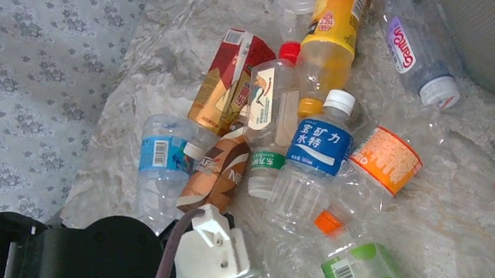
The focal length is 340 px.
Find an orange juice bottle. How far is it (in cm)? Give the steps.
Position in the image: (326, 56)
Opposite edges: (303, 40), (354, 53)
Size in the image = √((354 − 303)² + (53 − 40)²) = 53 px
True size ≈ 5.8 cm
Distance = focal length × true size / size in the image = 340 × 5.8 / 53 = 37.2 cm
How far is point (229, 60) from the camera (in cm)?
42.9
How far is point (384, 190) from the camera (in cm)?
30.4
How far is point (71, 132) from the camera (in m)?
0.729
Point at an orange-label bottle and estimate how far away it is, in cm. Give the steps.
Position in the image: (385, 156)
Opposite edges: (367, 141), (411, 178)
Size in the image = √((411 − 367)² + (178 − 141)²) = 57 px
True size ≈ 5.4 cm
Distance = focal length × true size / size in the image = 340 × 5.4 / 57 = 32.2 cm
